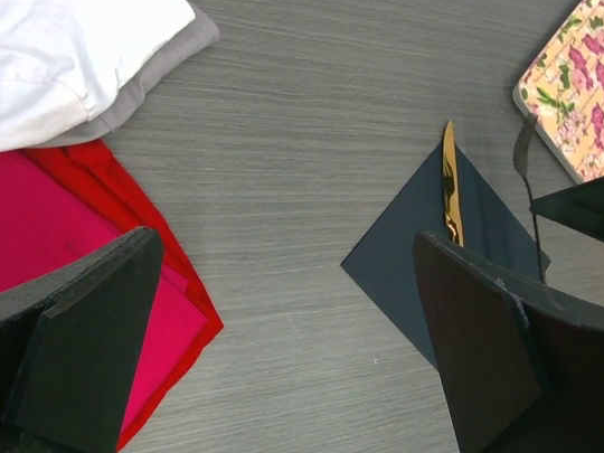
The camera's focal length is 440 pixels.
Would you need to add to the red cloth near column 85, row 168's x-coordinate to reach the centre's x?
yes
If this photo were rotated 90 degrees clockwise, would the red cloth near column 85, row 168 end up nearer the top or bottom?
top
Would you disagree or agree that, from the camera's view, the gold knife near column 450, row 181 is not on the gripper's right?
disagree
